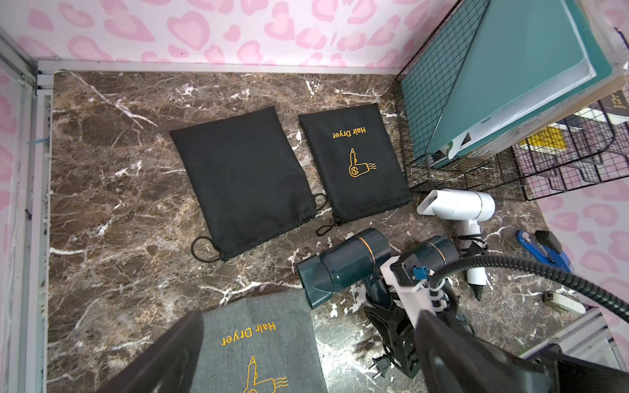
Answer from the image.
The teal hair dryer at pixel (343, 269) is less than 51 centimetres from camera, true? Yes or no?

Yes

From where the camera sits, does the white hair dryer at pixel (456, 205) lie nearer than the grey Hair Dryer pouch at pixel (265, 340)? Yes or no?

No

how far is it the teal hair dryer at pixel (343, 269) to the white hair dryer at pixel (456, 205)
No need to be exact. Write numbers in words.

Thirty-one centimetres

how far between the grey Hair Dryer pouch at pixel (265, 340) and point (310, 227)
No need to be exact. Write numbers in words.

Twenty centimetres

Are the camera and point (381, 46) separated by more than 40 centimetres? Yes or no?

Yes

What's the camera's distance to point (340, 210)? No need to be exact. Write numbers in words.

Forty-five centimetres

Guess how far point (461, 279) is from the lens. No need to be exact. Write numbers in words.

Fifty-one centimetres

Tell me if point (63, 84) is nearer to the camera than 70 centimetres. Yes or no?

Yes

